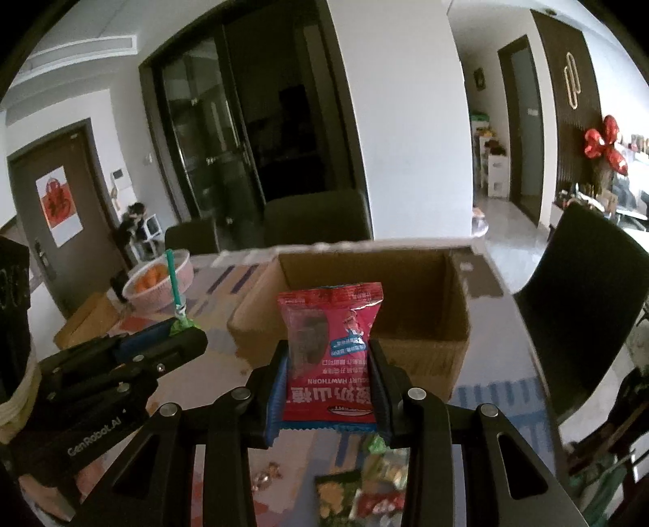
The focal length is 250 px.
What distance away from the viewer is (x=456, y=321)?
228 millimetres

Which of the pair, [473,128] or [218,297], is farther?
[473,128]

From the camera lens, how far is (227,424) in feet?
0.202

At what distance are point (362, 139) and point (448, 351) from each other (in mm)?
1282

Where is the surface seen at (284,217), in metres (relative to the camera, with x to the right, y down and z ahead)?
(-0.147, -0.213, 0.832)

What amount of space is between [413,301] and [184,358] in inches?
11.33

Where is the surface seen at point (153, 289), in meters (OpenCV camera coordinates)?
(-0.469, 0.028, 0.555)

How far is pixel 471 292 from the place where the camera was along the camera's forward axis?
424 millimetres

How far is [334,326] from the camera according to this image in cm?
11.2

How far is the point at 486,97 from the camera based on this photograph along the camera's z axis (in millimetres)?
2411

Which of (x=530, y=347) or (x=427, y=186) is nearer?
(x=530, y=347)

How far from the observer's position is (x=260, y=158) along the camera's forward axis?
1542mm

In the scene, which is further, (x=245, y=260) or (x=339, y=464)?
(x=245, y=260)

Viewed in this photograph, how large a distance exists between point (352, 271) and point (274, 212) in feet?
1.959

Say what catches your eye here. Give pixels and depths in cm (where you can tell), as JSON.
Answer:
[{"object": "open cardboard box", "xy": [419, 304], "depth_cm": 32.9}, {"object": "red snack packet", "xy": [329, 357], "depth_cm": 10.5}, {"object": "lollipop stick", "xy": [173, 280]}]

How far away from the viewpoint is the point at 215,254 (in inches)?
33.01

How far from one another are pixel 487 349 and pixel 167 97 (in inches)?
93.89

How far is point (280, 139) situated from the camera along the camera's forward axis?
1.459 metres
